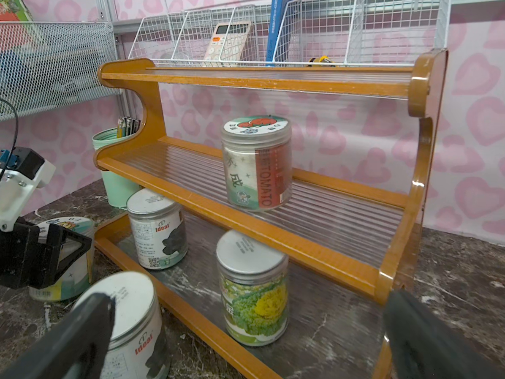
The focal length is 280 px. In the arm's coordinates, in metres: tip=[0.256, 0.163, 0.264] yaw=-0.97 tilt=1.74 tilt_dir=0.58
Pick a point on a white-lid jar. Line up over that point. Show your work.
White-lid jar: at (257, 152)
Going straight down, the gripper lands: below the picture
Gap right in the picture: about 0.011 m
Gap up in the picture: about 0.213 m
Picture right, in the arm's axes = (cos(yaw), sin(yaw)) = (cos(-0.97), sin(-0.97)) = (0.565, -0.825)
Picture up, in the arm's axes = (-sin(yaw), cos(yaw)) = (0.825, 0.565)
Move = gap right * picture right + gap up * picture up = 0.011 * (0.565, -0.825) + 0.213 * (0.825, 0.565) = (0.182, 0.111) m
Target = tip + move = (0.256, 0.163) + (0.182, 0.111) = (0.438, 0.274) m
Distance to move = sqrt(0.182^2 + 0.111^2) = 0.213 m
Lined up already (within 0.02 m)? 0.213 >= 0.02, so no
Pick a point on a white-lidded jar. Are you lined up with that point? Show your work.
White-lidded jar: at (252, 265)
Going straight down, the gripper lands: below the picture
Gap right in the picture: about -0.003 m
Gap up in the picture: about 0.184 m
Picture right, in the arm's axes = (cos(yaw), sin(yaw)) = (cos(-0.97), sin(-0.97)) = (0.565, -0.825)
Picture up, in the arm's axes = (-sin(yaw), cos(yaw)) = (0.825, 0.565)
Move = gap right * picture right + gap up * picture up = -0.003 * (0.565, -0.825) + 0.184 * (0.825, 0.565) = (0.150, 0.106) m
Target = tip + move = (0.256, 0.163) + (0.150, 0.106) = (0.406, 0.269) m
Distance to move = sqrt(0.150^2 + 0.106^2) = 0.184 m
Lined up (within 0.02 m)? 0.184 >= 0.02, so no
